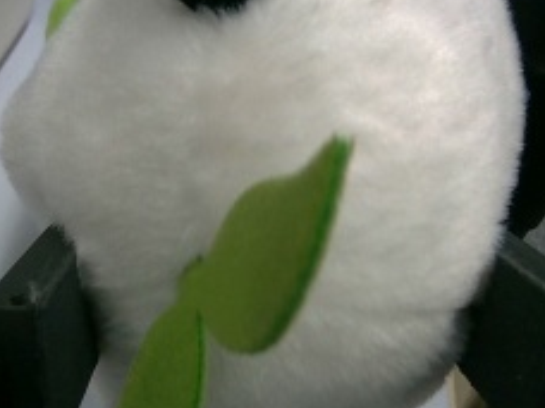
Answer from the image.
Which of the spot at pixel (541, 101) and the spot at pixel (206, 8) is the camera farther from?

Farther: the spot at pixel (541, 101)

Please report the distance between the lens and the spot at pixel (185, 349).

Depth: 3 in.

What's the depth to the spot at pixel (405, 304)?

Close to 3 in.

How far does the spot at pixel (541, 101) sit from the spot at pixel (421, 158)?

Roughly 16 in in a straight line.

